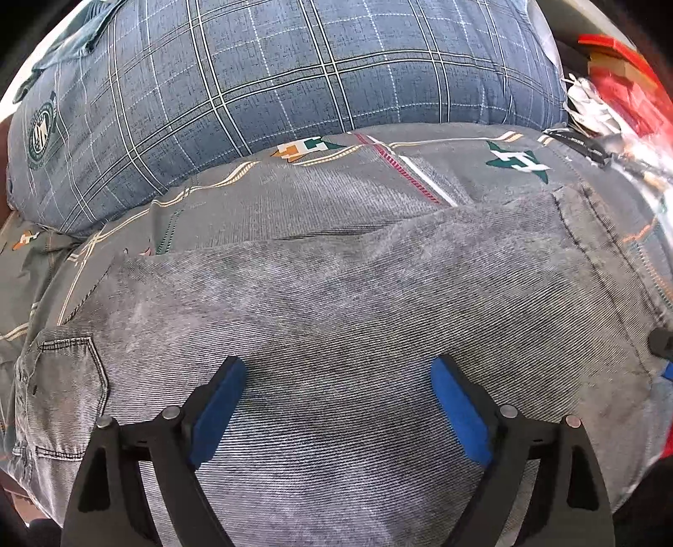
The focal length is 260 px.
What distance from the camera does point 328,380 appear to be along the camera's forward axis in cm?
11.8

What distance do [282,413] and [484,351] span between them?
0.102 meters

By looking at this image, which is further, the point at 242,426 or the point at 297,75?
the point at 297,75

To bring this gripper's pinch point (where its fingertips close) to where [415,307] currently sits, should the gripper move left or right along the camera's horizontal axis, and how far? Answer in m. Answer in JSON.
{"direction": "right", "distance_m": 0.042}

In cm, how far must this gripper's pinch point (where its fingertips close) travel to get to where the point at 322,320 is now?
1.9

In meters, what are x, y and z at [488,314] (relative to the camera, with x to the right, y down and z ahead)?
(0.080, 0.015, 0.120)

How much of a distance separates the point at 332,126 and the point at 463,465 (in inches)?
16.60

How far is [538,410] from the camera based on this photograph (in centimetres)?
8.5

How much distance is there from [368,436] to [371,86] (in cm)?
42.1

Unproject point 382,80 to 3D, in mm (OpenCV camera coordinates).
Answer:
(69, -311, 296)

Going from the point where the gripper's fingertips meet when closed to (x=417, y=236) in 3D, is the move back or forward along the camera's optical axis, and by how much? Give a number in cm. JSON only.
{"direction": "forward", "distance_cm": 2.8}

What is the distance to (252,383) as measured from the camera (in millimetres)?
122

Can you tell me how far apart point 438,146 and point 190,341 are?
297mm

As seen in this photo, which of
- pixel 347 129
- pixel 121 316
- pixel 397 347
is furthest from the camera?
pixel 347 129

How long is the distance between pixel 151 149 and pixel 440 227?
0.437 metres

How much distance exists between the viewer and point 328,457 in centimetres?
9.7

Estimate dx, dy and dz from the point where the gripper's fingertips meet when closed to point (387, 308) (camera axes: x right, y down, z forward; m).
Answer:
(0.027, -0.023, 0.004)

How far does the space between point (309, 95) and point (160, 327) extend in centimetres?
35.3

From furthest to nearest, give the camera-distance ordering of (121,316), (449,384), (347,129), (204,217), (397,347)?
(347,129), (204,217), (121,316), (397,347), (449,384)

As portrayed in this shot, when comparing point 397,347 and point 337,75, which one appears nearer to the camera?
point 397,347

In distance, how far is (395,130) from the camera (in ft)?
0.984

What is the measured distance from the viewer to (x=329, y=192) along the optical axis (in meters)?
0.207

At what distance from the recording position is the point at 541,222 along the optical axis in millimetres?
145

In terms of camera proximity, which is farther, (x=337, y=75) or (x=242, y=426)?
(x=337, y=75)

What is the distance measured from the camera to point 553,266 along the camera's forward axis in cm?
12.5

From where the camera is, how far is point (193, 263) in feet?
0.549

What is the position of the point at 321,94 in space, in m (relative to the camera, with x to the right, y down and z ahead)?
(-0.022, -0.281, 0.305)
